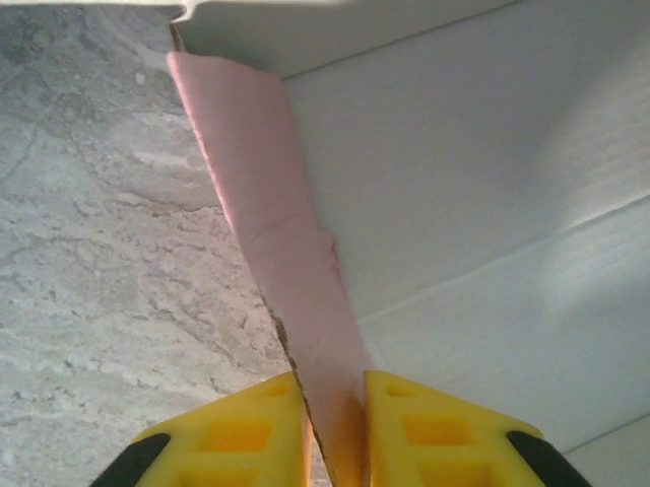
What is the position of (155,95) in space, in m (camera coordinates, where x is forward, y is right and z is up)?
(0.101, -0.044, 0.038)

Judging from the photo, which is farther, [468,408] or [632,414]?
[632,414]

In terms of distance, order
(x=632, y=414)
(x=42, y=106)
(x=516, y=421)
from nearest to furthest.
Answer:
(x=516, y=421) < (x=42, y=106) < (x=632, y=414)

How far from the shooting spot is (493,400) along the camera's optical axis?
11.7cm

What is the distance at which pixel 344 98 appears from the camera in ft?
0.350

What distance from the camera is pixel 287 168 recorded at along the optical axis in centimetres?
9.8

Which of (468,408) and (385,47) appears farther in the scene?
(385,47)

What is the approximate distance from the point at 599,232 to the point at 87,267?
0.146m

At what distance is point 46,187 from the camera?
0.322 feet

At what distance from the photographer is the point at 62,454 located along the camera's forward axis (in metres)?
0.101

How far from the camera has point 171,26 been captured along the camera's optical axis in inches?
3.98

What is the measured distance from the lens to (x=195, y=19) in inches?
4.01

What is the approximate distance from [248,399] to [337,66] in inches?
3.33

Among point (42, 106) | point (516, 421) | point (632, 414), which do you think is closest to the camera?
point (516, 421)

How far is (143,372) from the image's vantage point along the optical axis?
0.338 ft

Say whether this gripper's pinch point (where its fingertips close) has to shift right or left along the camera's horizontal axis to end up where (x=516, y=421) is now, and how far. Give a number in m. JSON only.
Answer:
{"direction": "right", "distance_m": 0.030}

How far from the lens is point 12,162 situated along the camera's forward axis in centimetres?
9.7

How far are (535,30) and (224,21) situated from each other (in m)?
0.089

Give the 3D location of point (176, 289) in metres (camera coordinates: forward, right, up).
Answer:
(0.104, -0.040, -0.012)

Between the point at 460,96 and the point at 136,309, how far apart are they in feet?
0.346

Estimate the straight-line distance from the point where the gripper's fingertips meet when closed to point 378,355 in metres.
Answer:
0.022

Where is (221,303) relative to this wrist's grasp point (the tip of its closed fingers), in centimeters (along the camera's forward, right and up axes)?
(1.3, -3.0, 1.9)

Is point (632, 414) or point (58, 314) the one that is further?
point (632, 414)

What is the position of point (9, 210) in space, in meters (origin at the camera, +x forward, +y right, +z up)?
(0.097, -0.079, 0.008)

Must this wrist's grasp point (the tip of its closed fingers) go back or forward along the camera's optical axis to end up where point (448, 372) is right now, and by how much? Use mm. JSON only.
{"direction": "forward", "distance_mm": 21}

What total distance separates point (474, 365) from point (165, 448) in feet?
0.285

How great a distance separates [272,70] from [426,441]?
0.309ft
